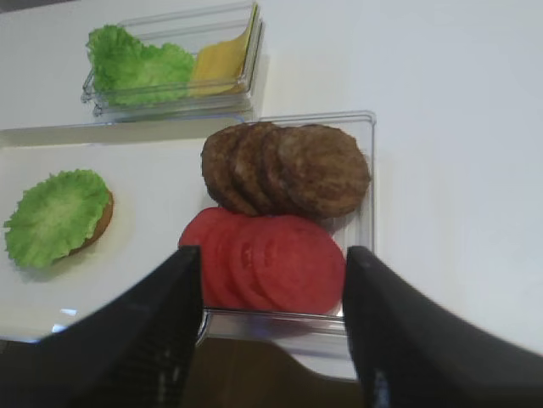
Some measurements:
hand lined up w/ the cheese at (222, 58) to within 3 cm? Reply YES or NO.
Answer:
NO
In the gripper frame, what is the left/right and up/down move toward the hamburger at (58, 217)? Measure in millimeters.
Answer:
Move 222 mm to the left and 118 mm down.
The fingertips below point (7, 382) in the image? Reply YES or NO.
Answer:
NO.
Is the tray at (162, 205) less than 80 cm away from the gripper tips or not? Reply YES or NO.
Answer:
YES
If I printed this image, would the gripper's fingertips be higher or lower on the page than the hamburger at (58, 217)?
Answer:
The gripper's fingertips are lower in the image.
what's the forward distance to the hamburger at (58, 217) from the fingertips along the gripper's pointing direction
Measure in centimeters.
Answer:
Around 29.2 cm to go.
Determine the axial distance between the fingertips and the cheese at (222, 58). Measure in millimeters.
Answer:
Roughly 414 mm ahead of the tips.
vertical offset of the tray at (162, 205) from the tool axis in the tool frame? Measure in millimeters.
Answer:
The gripper's vertical error to the tray at (162, 205), expressed in its own frame, is 107 mm down.
